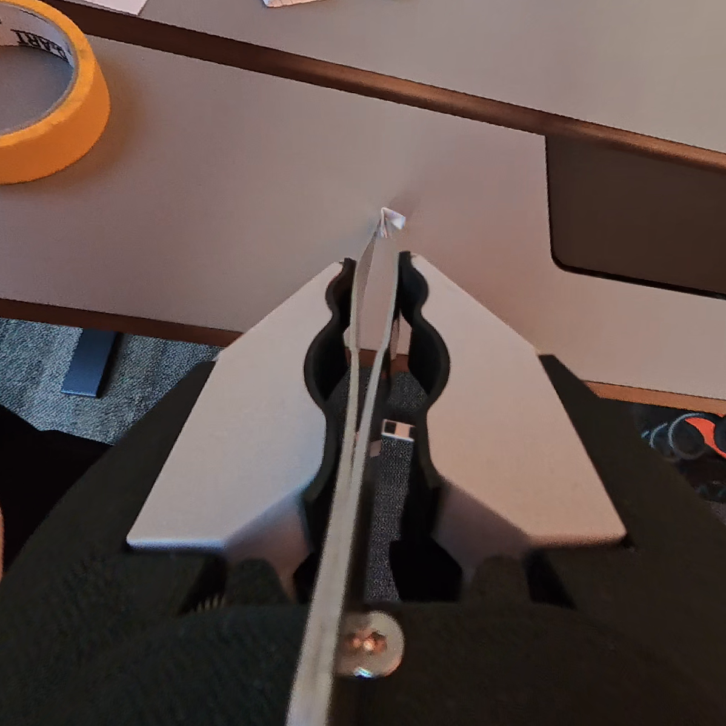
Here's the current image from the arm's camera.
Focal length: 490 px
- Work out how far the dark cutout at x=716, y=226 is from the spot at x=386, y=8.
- About 10.2 inches
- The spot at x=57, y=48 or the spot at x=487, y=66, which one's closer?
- The spot at x=57, y=48
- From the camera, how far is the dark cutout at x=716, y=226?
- About 11.7 inches
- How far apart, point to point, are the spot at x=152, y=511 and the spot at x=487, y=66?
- About 13.2 inches
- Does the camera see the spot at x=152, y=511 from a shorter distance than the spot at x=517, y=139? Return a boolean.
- True
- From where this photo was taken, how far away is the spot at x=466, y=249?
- About 10.4 inches
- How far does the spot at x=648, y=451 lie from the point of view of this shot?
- About 3.0 inches
